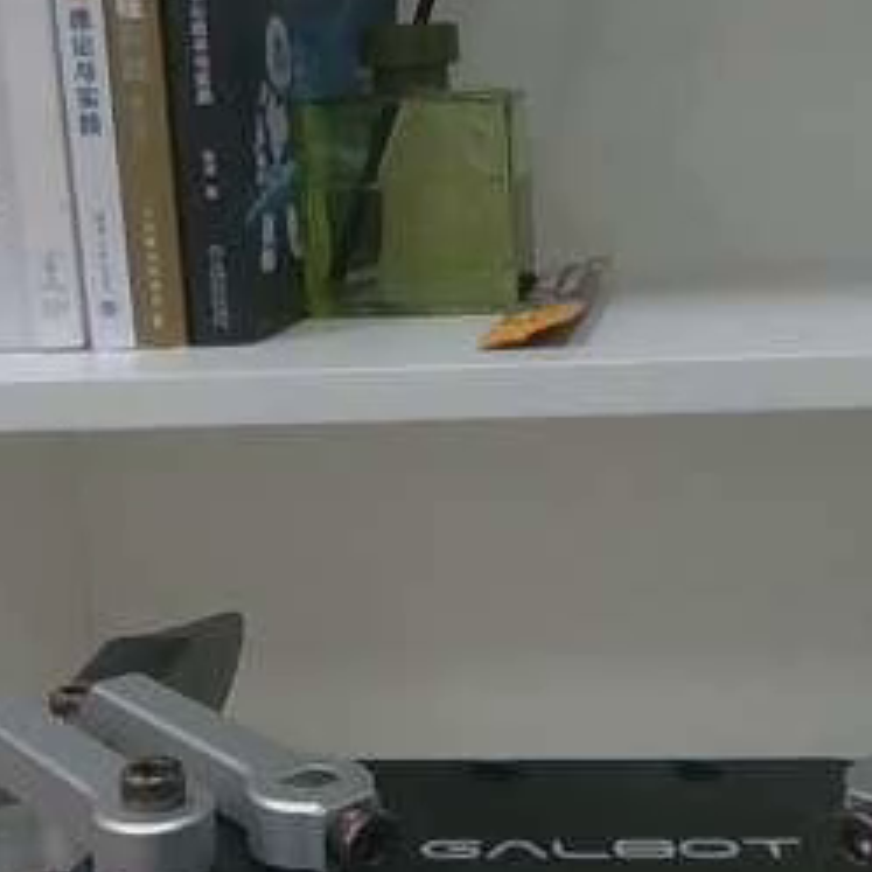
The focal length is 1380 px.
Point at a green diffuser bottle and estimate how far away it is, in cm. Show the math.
Position in the image: (414, 236)
Endpoints: (304, 176), (524, 163)
Apparent size = sqrt((524 - 304)^2 + (176 - 163)^2) = 220 px
Physical size ≈ 9.0 cm
Depth = focal length * physical size / apparent size = 1380 * 9.0 / 220 = 56.5 cm
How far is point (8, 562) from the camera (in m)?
0.65
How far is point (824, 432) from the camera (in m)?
0.68
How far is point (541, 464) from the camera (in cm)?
69.7
